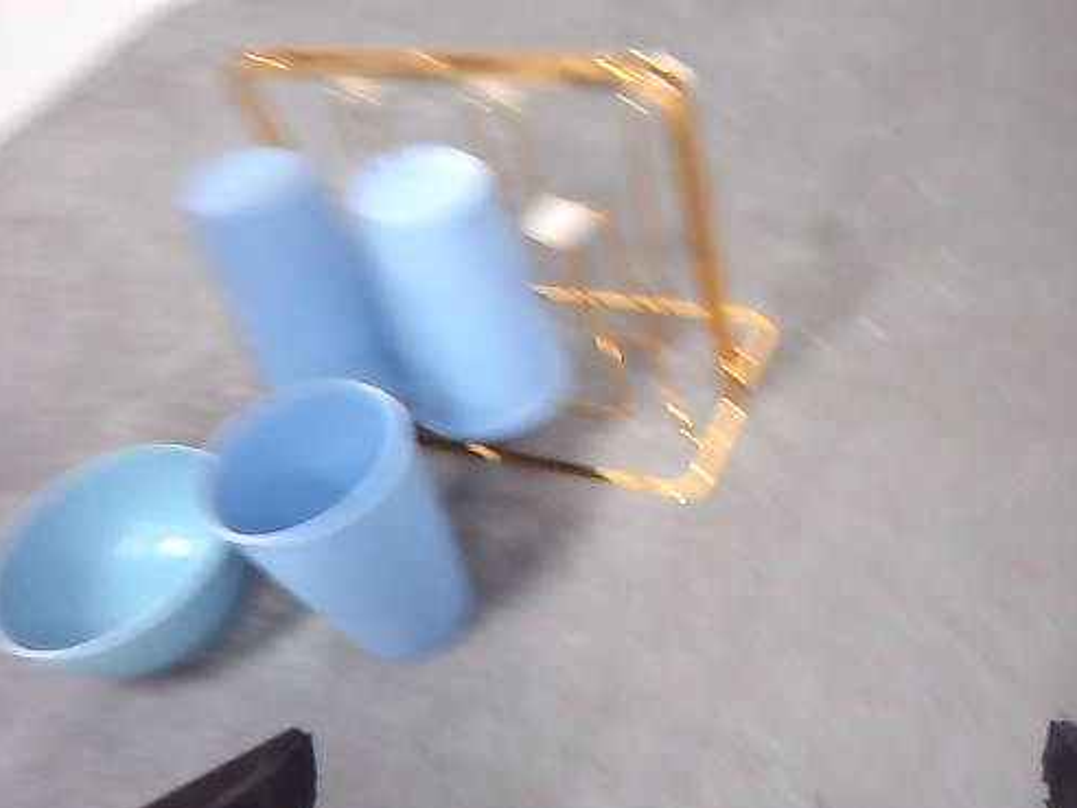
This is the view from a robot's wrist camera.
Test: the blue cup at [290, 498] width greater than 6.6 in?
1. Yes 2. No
2

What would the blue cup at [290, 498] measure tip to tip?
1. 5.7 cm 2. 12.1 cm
2

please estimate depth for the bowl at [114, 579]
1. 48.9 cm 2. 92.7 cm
1

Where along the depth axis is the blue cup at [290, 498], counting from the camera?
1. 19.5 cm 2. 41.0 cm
2

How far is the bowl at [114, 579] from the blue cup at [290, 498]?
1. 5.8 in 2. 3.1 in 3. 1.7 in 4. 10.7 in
1

